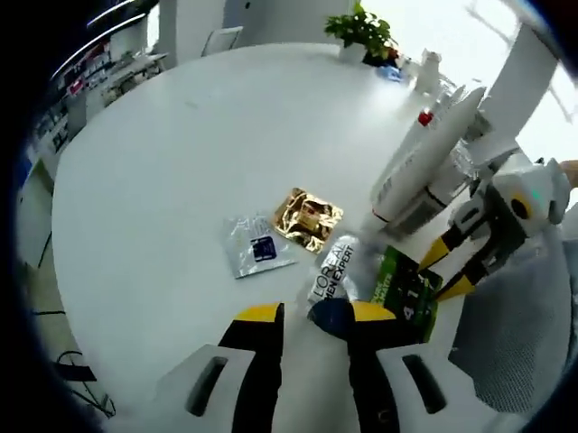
the gold sachet at (305, 218) real width: 59mm.
